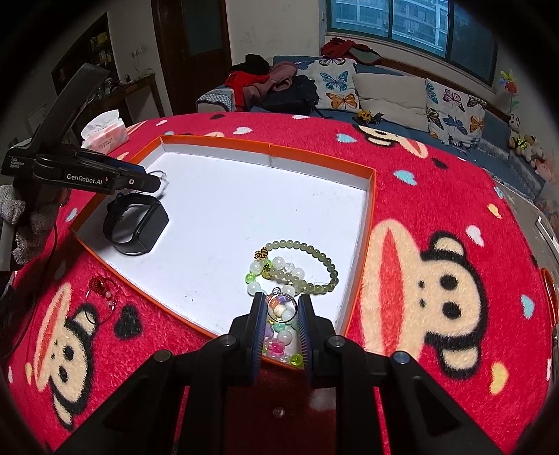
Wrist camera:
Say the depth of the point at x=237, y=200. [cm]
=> 20.9 centimeters.
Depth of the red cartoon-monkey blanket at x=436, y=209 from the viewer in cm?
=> 19.5 centimeters.
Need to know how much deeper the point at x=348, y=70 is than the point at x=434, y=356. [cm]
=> 101.8 centimeters.
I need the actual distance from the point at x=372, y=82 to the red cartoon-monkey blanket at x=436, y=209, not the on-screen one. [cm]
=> 152.2 centimeters.
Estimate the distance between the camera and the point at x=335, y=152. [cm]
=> 26.1 centimeters.
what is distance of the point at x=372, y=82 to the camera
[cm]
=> 112.2 centimeters.
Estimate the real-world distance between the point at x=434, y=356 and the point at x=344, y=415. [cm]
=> 12.6 centimeters.
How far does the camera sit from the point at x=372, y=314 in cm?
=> 14.0 centimeters.
